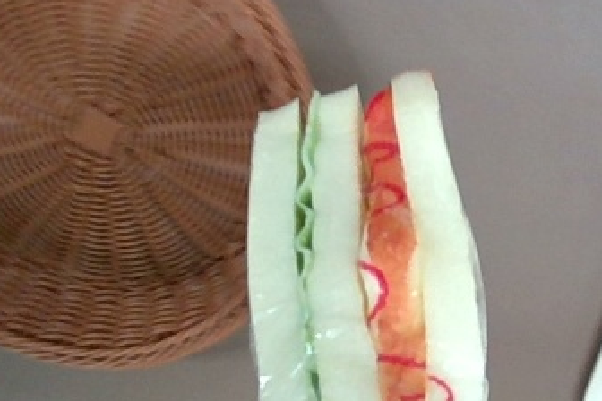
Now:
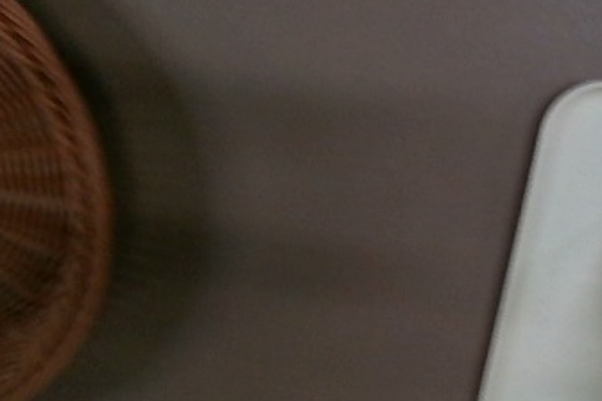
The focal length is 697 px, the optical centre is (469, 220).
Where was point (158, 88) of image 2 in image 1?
[350, 74]
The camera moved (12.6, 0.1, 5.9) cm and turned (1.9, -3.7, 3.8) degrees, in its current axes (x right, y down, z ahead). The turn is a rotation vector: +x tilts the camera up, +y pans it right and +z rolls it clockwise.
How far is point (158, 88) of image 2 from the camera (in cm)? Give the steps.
Same point in image 1: (350, 74)
Lens distortion: small
Corrected for the turn = (350, 74) rotated by (-1.9, 3.7, -3.8) degrees = (388, 106)
Parallax in x = 388 - 158 = 230 px
Pixels from centre = 388 - 469 = -81 px
Depth = (focal length * move right - pixels from centre * move ahead) / parallax = (697 * 12.6 - (-81) * 5.9) / 230 = (8782.2 - (-477.9)) / 230 = 9260.1 / 230 = 40.3 cm
